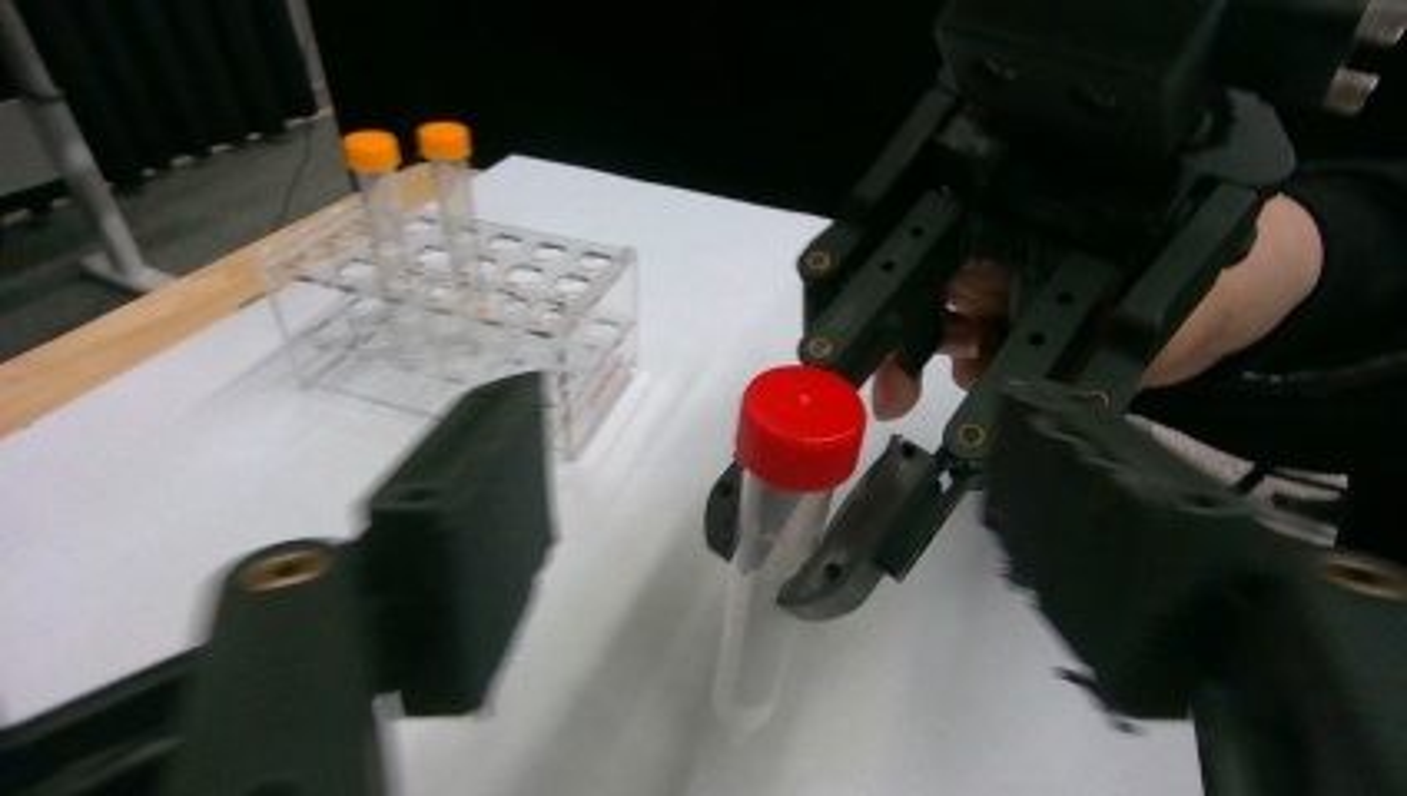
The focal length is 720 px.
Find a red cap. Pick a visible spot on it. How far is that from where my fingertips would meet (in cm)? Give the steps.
Where the fingertips would meet: pixel (764, 447), depth ≈ 11.4 cm
Red cap: pixel (804, 406), depth ≈ 12.3 cm
Ahead = object depth - fingertip depth = 12.3 - 11.4 = 0.9 cm
Right of the fingertips ≈ 0.8 cm
Down from the fingertips ≈ -0.6 cm
Total distance = sqrt(ahead^2 + right^2 + down^2) = sqrt(0.9^2 + 0.8^2 + (-0.6)^2) = 1.3 cm
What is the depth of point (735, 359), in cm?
40.4
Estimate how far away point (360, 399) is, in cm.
36.0
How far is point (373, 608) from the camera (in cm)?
7.0
